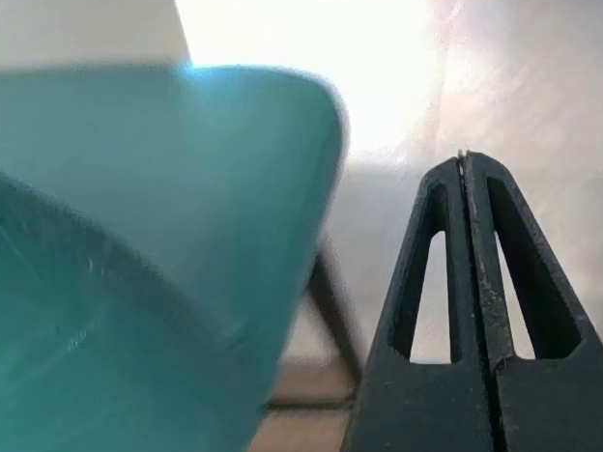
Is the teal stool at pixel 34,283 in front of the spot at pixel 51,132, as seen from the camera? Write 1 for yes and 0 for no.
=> 1
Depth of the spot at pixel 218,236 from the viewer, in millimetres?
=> about 365 mm
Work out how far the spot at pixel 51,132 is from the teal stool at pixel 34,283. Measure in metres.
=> about 0.303 m
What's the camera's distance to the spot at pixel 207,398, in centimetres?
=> about 28.9 cm
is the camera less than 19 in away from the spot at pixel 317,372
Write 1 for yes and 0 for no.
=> 0
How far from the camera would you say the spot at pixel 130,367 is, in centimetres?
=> about 23.9 cm
